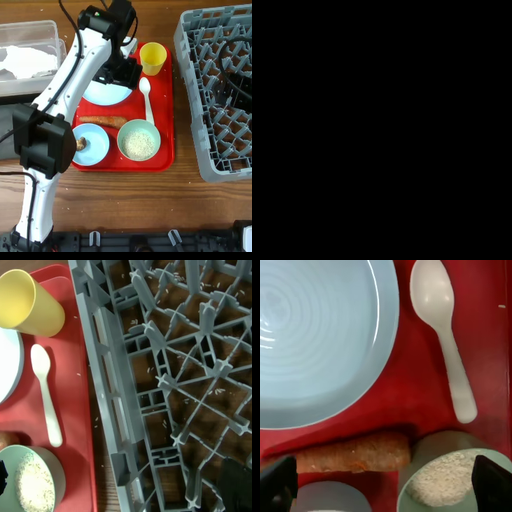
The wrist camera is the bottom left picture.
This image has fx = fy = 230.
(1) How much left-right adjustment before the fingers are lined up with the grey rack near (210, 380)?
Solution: 11.5 centimeters to the right
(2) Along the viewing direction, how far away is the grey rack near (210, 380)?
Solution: ~26.2 centimeters
